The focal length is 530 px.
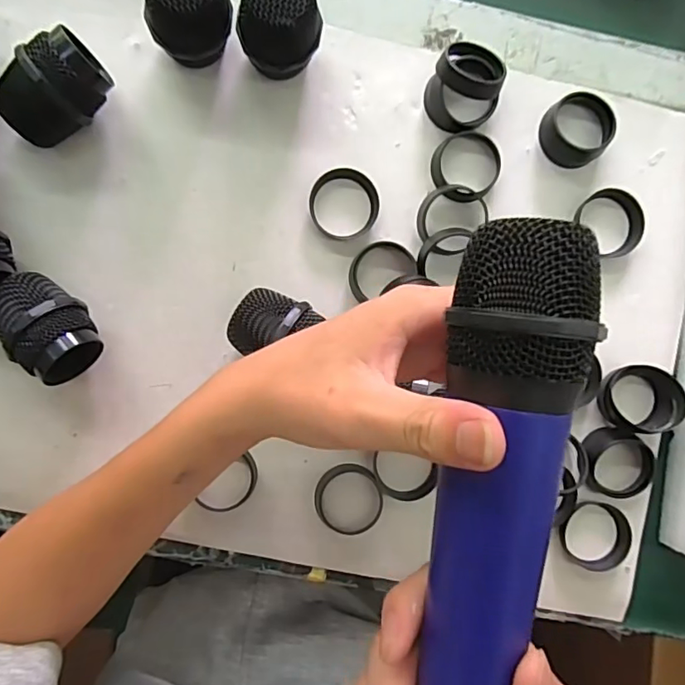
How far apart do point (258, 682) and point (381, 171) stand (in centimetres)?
39.0

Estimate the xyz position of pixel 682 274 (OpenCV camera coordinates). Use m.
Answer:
(0.227, -0.045, 0.375)

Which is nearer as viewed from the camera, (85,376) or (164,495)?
(164,495)

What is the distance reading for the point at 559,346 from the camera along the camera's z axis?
0.16 metres

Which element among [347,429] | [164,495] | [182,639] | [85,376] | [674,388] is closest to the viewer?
[347,429]

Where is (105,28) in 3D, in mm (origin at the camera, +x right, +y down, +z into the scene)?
(-150, -196, 324)

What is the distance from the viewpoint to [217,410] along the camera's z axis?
0.728 feet

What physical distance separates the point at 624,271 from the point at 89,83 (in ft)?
1.16

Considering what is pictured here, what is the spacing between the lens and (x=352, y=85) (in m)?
0.35

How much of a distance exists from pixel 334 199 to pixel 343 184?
1.1cm

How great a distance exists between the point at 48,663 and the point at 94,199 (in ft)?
0.86

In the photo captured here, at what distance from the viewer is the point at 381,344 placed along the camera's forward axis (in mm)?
201

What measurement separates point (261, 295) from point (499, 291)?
17.0cm

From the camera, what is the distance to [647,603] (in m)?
0.36

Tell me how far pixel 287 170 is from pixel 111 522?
0.23m

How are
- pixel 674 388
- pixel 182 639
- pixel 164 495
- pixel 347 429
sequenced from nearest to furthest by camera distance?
pixel 347 429, pixel 164 495, pixel 674 388, pixel 182 639

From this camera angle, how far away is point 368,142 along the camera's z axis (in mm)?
349

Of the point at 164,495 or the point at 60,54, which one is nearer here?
the point at 164,495

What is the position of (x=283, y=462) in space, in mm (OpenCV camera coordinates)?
(-40, 78, 341)

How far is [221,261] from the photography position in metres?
0.33

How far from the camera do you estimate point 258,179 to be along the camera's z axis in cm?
33.9

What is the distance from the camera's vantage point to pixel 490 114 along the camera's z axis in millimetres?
350

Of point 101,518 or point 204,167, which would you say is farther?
point 204,167
